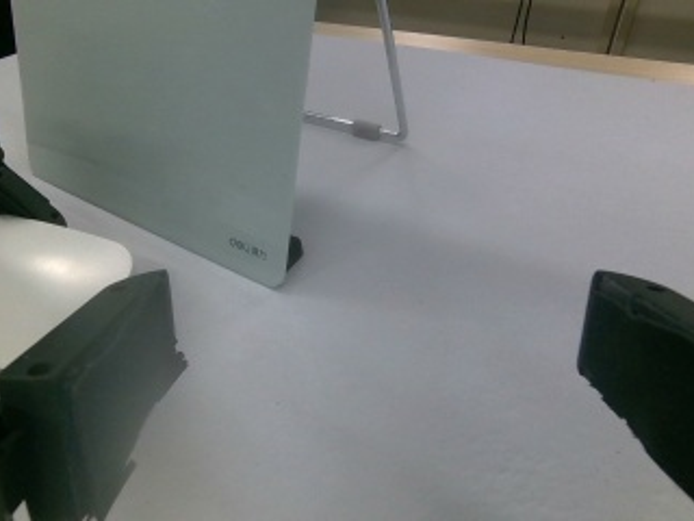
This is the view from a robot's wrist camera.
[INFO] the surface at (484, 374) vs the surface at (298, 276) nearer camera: The surface at (484, 374).
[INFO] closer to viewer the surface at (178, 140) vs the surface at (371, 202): The surface at (178, 140).
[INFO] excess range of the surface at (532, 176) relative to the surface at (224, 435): 11.0 cm.
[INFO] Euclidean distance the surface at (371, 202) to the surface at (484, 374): 11.7 cm.
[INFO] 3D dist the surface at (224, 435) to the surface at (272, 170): 10.1 cm.
